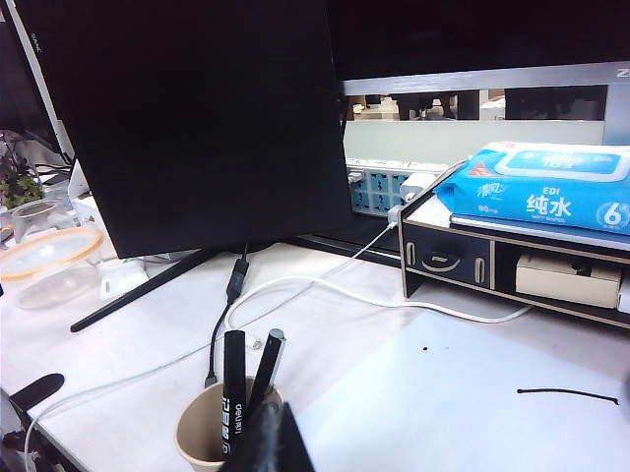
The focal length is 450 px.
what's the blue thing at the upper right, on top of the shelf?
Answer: a pack of wipes
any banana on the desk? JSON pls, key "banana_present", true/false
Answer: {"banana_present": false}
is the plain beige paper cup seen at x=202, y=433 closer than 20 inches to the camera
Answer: yes
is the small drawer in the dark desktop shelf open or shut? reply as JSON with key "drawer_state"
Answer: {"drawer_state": "shut"}
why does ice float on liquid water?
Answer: Ice is less dense than liquid water because its molecules spread out as it freezes.
